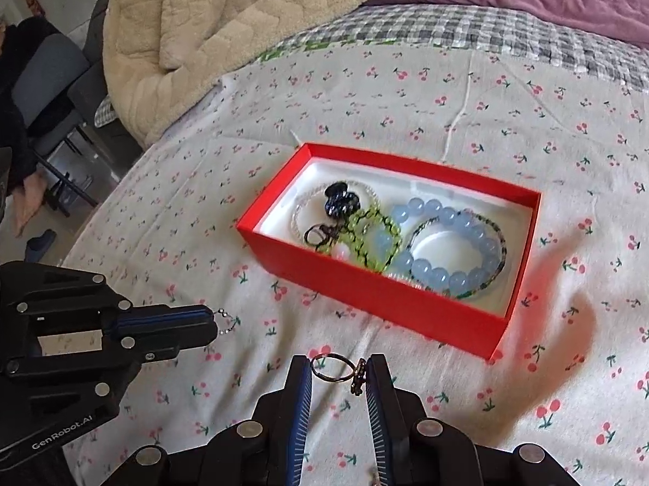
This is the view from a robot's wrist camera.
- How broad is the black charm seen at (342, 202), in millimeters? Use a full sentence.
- The black charm seen at (342, 202) measures 22 mm across.
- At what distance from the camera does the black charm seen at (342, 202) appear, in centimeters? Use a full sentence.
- From the viewpoint of this photo, the black charm seen at (342, 202) is 21.6 cm away.
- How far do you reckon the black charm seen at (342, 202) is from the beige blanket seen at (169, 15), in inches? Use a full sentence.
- distance from the black charm seen at (342, 202) to the beige blanket seen at (169, 15) is roughly 27.9 in
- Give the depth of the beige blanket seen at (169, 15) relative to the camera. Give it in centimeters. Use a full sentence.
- In this image, the depth of the beige blanket seen at (169, 15) is roughly 49.7 cm.
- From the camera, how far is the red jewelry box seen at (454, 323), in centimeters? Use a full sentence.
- The camera sees the red jewelry box seen at (454, 323) at a depth of 16.8 cm.
